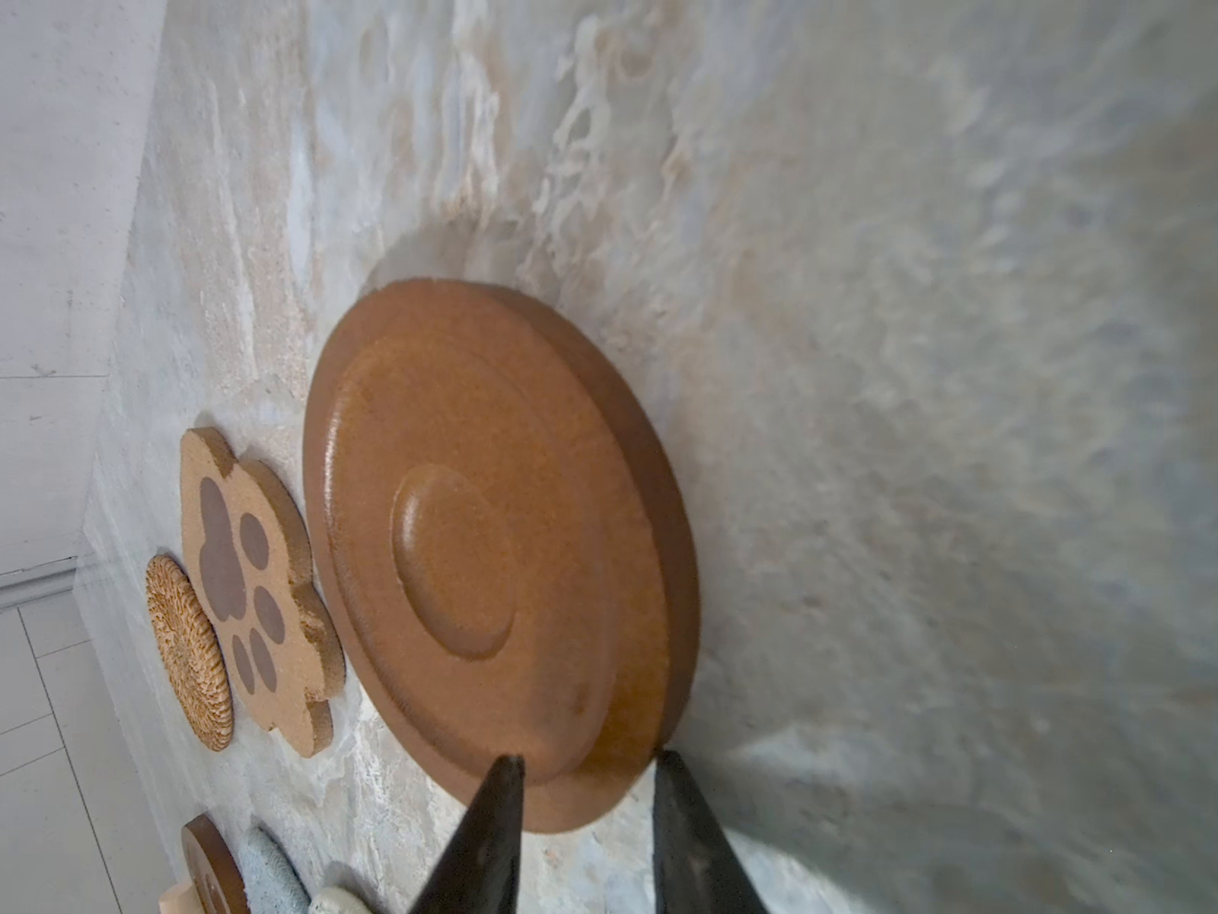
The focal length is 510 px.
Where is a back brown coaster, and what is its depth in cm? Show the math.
Location: (189, 652)
Endpoints: (156, 556), (224, 747)
Apparent size = √((224 - 156)² + (747 - 556)²) = 203 px
True size ≈ 10.3 cm
Distance = focal length · true size / apparent size = 510 · 10.3 / 203 = 25.9 cm
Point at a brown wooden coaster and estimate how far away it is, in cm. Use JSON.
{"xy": [245, 544], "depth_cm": 18.9}
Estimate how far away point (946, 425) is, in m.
0.060
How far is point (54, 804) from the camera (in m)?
0.543
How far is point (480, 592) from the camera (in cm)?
10.7
